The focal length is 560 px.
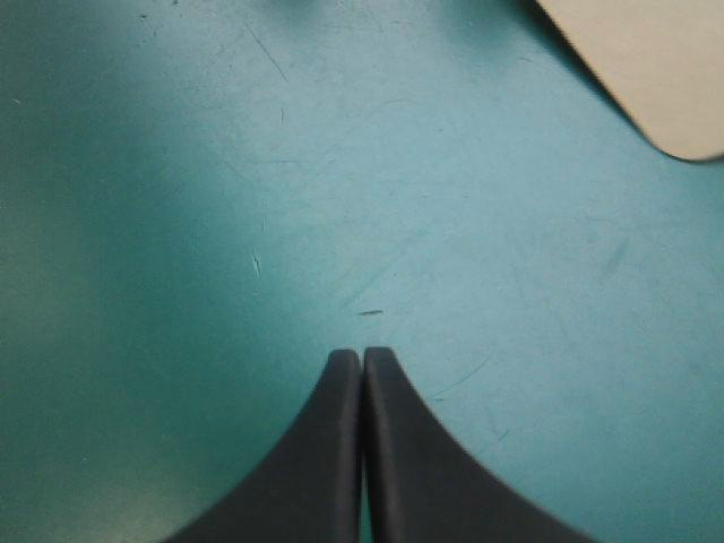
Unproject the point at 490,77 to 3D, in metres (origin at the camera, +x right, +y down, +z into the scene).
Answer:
(0.060, -0.075, 0.252)

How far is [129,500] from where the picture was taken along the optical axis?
0.20 metres

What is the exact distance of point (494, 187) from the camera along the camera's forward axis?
0.23 m

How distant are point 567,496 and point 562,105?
157mm

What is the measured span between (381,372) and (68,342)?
0.17 meters

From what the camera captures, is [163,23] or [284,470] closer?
[284,470]

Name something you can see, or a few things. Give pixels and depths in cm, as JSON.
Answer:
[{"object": "box", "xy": [656, 69], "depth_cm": 24.8}]

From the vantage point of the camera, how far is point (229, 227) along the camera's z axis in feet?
0.77

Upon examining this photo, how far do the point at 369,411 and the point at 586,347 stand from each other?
147 mm

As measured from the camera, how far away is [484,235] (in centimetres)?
22.9

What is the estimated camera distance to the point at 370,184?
0.782 feet

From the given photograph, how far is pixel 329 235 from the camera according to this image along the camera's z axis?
0.23 meters

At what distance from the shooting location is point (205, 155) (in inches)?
9.68

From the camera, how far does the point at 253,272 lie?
0.747 feet

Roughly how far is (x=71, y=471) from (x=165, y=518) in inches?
1.56

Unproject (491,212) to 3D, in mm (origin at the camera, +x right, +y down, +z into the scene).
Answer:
(56, -13, 232)

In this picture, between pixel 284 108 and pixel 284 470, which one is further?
pixel 284 108
